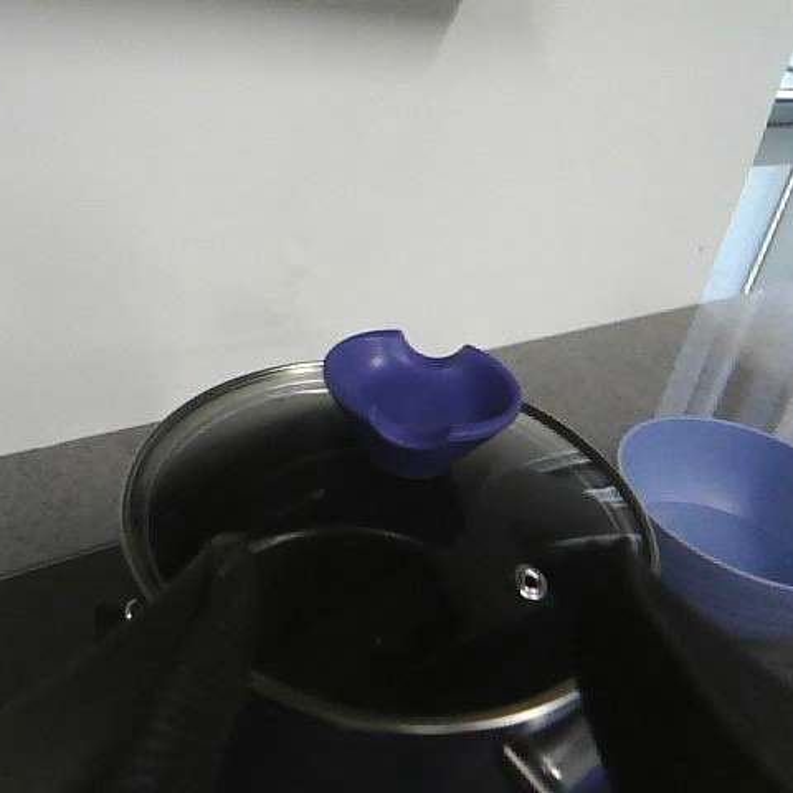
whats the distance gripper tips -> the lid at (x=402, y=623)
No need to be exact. I'd put it at 0.11 m.
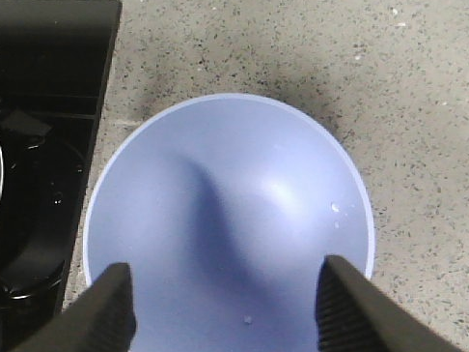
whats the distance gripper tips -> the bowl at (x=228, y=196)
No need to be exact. I'd put it at 0.19 m.
